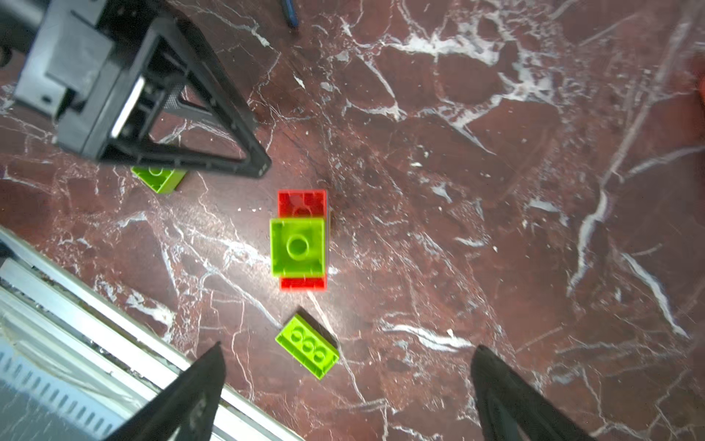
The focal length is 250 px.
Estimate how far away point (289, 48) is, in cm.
24.8
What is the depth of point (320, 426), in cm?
28.7
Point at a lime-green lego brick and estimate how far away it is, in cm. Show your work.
Position in the image: (299, 339)
Opposite edges: (285, 326), (331, 367)
Apparent span = √((331 − 285)² + (367 − 326)²) = 62 px
Physical span ≈ 6.5 cm
Distance = focal length × physical span / apparent span = 250 × 6.5 / 62 = 26.2 cm
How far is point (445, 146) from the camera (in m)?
0.26
